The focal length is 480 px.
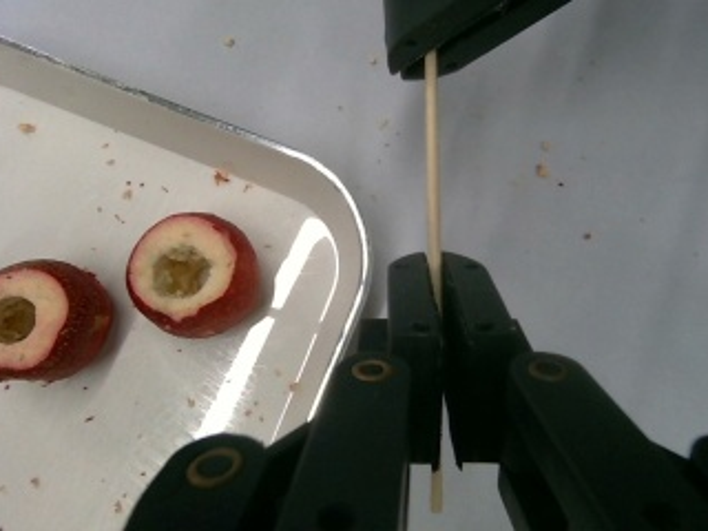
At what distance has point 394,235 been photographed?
0.14 meters

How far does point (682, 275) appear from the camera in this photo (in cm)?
13.1

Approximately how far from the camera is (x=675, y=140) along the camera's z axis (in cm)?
13.8

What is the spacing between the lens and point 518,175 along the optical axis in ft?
0.45

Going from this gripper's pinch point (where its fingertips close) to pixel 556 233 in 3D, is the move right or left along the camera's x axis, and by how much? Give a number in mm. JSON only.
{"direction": "right", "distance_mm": 42}

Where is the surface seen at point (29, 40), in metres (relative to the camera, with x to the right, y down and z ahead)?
(-0.099, -0.069, 0.152)

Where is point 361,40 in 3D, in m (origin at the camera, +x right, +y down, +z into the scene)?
(0.003, -0.069, 0.148)

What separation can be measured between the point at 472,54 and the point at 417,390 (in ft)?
0.21

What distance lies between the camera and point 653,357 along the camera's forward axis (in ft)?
0.42

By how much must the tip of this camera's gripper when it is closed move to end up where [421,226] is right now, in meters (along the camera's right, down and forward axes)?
(0.003, -0.019, 0.025)

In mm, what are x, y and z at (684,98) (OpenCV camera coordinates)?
(101, -51, 140)

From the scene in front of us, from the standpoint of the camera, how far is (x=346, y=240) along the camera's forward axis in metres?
0.13

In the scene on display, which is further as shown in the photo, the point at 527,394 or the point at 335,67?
the point at 335,67

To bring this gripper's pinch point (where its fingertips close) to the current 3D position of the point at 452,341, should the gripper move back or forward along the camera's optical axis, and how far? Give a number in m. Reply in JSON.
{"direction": "back", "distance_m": 0.033}

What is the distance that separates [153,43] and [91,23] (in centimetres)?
2.1

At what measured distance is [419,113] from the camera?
0.14 m

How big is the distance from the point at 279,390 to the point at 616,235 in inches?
4.10

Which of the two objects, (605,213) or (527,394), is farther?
(605,213)

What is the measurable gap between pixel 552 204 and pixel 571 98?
34mm

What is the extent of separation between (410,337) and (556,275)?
77 mm

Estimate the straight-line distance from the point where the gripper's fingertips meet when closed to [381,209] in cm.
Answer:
3.6

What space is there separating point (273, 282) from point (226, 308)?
0.02 metres

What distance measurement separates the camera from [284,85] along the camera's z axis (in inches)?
5.77

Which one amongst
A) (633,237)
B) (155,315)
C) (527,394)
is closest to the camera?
(527,394)

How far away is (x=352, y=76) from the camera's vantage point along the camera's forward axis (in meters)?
0.15

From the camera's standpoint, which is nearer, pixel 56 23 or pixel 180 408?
pixel 180 408

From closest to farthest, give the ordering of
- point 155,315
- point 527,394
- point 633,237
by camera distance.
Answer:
point 527,394 → point 155,315 → point 633,237
